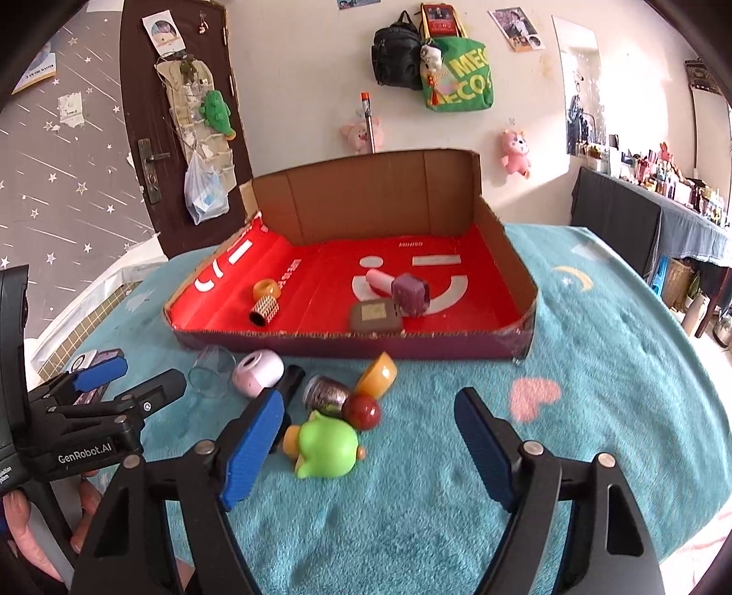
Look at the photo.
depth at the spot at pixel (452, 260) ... 0.360 meters
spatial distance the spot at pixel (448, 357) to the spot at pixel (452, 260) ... 0.180 meters
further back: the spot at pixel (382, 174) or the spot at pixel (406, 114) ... the spot at pixel (406, 114)
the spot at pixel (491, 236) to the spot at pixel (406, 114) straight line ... 1.195 meters
